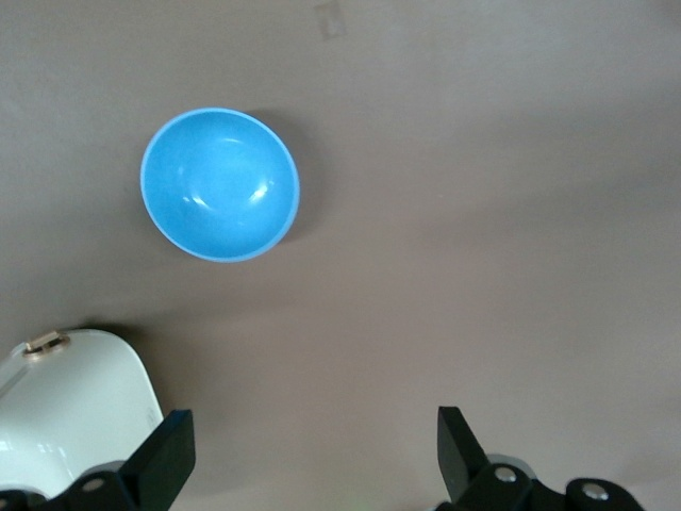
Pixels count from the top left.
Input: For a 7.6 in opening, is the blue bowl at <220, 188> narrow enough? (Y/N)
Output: Y
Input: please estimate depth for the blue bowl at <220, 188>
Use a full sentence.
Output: The blue bowl at <220, 188> is at a depth of 15.9 in.
